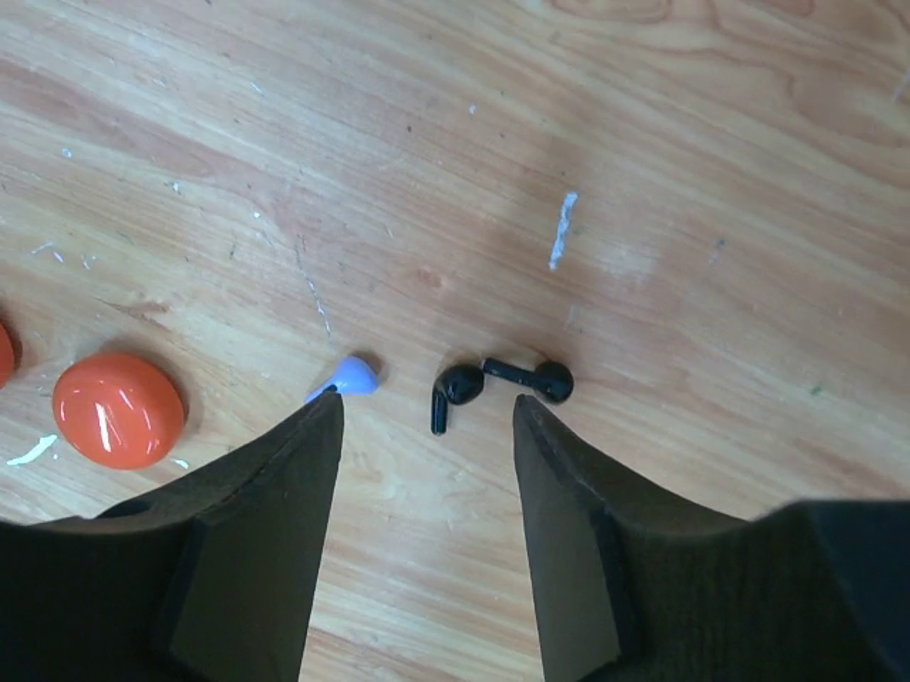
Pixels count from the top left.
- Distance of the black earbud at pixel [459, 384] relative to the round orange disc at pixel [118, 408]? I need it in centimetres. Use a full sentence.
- The straight-line distance between the round orange disc at pixel [118, 408] and the black earbud at pixel [459, 384] is 12.9 cm.
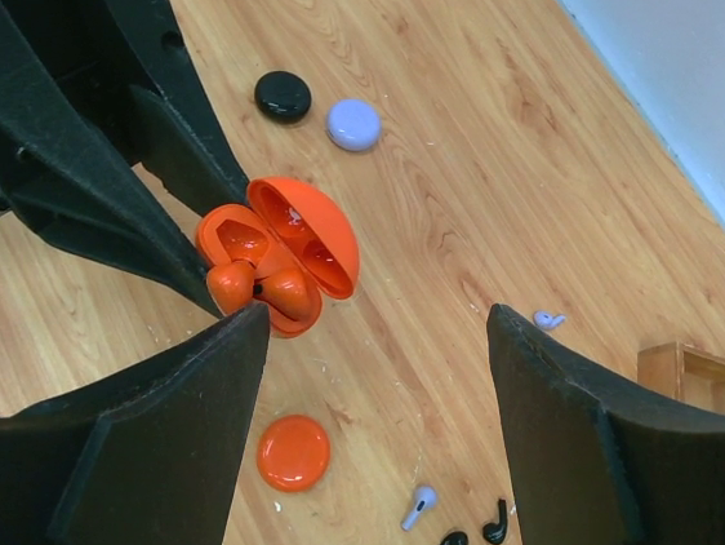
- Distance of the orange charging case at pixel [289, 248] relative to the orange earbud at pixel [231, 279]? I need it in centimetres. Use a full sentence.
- The straight-line distance between the orange earbud at pixel [231, 279] and the orange charging case at pixel [289, 248] is 2.3 cm.
